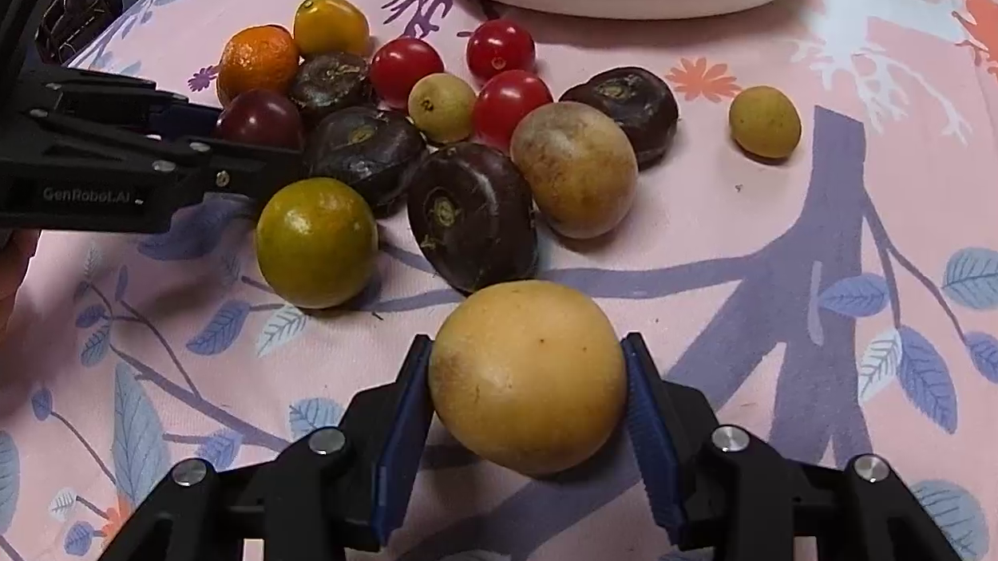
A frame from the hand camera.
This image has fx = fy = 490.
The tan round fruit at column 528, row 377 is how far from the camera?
0.093 m
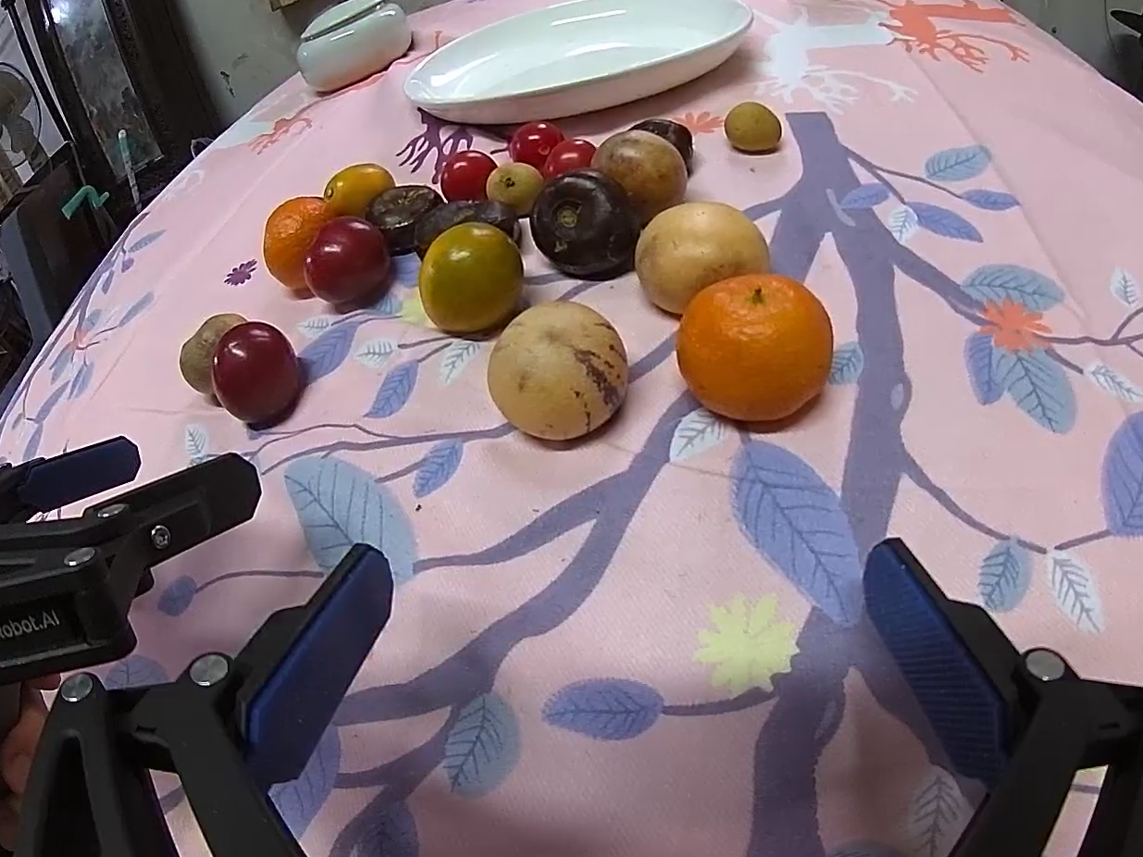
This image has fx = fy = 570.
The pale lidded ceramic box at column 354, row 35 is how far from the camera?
0.471 m
